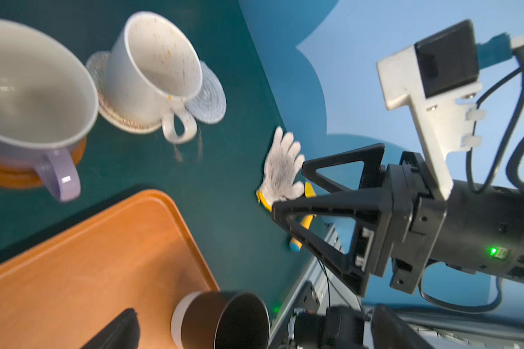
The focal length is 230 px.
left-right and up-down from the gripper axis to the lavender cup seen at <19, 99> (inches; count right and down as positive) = (-9, -2)
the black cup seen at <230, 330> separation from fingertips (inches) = 10
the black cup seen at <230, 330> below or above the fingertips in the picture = below
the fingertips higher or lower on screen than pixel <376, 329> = higher
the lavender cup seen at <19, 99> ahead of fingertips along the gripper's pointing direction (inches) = 7
